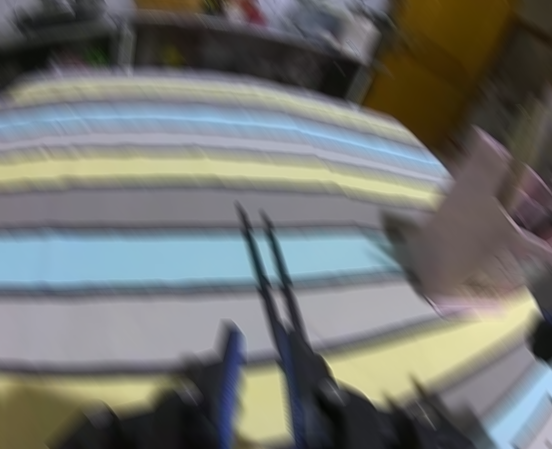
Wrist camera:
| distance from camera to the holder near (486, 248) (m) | 0.19 |
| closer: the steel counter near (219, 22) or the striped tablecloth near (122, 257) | striped tablecloth |
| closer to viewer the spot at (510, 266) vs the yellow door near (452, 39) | spot at (510, 266) |
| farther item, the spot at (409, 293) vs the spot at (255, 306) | spot at (409, 293) |
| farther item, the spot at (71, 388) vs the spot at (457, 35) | spot at (457, 35) |
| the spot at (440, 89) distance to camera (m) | 1.47 |
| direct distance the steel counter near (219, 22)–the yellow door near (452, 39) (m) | 1.25 |
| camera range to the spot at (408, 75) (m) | 1.36 |
